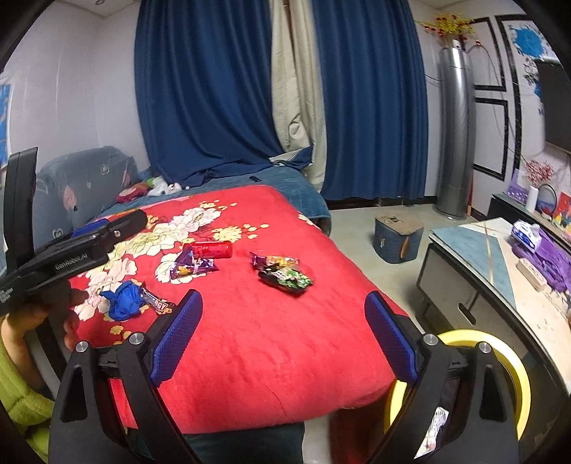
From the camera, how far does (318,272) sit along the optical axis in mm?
337

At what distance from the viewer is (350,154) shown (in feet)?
5.923

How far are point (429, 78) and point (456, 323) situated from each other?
231.0cm

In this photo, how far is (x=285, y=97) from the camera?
145.6 cm

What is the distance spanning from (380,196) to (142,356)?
2244 mm

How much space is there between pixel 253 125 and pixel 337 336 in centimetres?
174.9

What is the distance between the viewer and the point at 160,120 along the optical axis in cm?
138.0

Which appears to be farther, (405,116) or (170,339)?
(405,116)

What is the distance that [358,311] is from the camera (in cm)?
26.1

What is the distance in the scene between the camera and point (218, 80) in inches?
55.24

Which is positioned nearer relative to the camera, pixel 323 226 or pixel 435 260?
pixel 435 260

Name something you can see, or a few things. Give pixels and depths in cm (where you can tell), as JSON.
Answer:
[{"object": "small blue box", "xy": [398, 237], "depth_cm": 116.6}, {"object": "low table", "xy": [500, 271]}, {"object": "yellow-rimmed bin", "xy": [514, 368]}]

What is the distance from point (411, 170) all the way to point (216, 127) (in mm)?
1853

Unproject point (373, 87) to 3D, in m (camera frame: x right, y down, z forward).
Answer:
(0.804, -1.314, 1.518)

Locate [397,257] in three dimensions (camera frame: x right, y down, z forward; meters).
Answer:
(0.712, 0.143, 1.233)

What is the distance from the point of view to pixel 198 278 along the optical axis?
0.340 metres

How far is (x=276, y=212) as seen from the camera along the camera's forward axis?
550 mm

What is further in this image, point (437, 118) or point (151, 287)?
point (437, 118)
